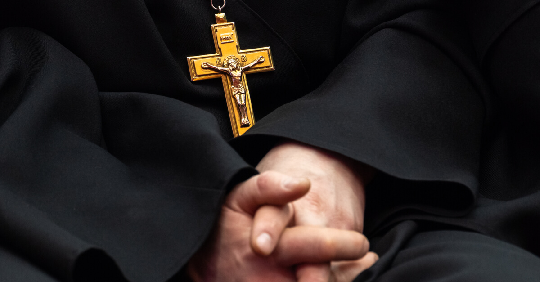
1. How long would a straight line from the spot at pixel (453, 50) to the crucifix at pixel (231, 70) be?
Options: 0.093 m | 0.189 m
0.189 m
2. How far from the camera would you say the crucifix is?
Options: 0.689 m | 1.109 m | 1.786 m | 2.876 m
0.689 m
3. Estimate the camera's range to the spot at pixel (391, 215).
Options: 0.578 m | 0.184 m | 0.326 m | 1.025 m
0.578 m
